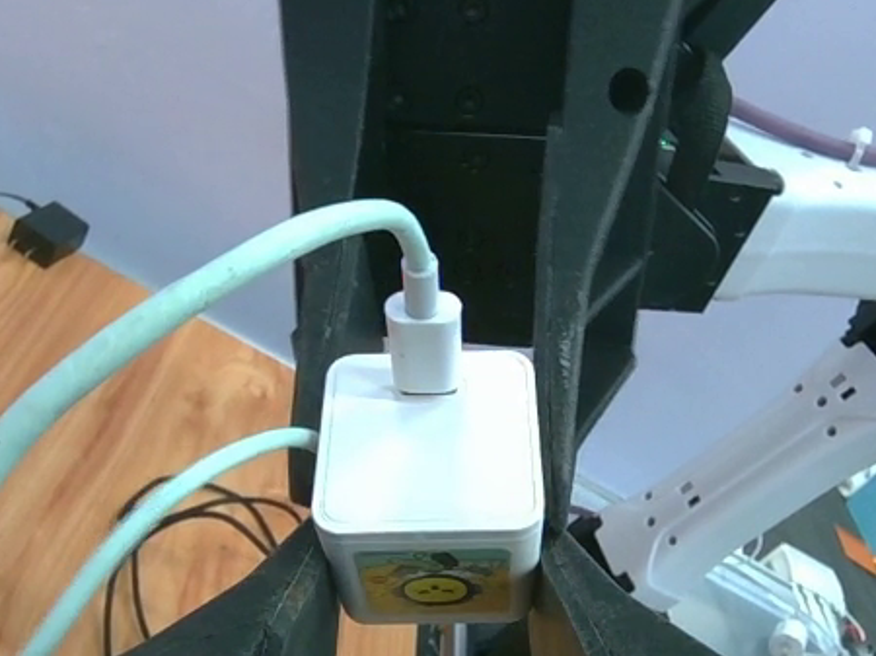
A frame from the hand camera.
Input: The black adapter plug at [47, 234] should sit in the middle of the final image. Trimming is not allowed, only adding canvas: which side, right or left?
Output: Left
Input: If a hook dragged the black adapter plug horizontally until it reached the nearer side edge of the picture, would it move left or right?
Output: Left
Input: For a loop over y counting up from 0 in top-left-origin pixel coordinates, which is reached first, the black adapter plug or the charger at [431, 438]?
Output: The black adapter plug
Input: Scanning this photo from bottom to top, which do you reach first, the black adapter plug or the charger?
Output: The charger
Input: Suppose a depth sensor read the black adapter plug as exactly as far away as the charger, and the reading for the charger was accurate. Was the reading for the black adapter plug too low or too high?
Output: Too low
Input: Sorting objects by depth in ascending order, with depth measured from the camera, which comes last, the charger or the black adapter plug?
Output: The black adapter plug
